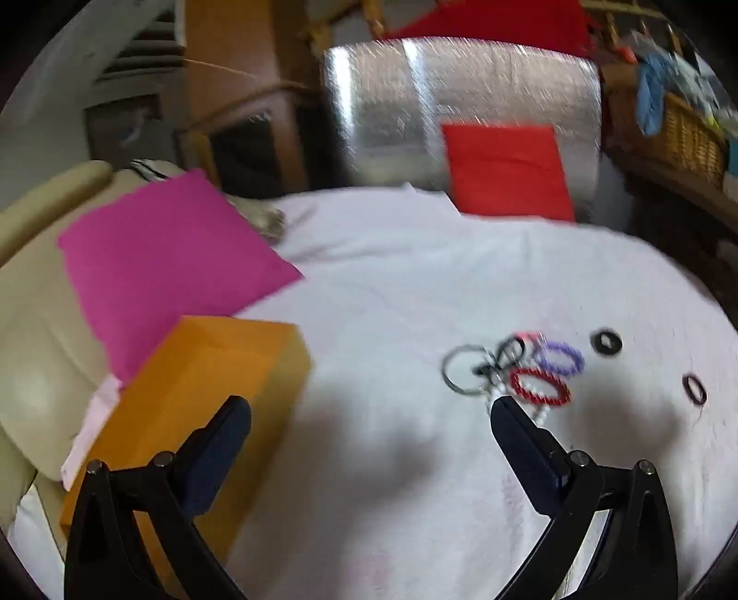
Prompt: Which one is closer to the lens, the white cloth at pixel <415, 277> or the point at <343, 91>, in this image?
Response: The white cloth at pixel <415, 277>

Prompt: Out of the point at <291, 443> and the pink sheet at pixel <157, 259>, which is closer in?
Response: The point at <291, 443>

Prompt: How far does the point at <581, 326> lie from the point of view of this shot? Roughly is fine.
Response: 0.31 meters

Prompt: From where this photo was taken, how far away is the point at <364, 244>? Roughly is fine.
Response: 0.57 meters

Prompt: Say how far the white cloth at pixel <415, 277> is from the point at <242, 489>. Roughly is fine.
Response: 0.39 meters

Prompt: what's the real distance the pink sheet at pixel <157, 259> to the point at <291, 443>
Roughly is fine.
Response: 0.35 meters

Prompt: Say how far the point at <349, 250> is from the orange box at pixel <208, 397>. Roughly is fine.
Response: 0.40 meters

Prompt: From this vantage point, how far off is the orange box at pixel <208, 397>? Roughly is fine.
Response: 0.30 meters

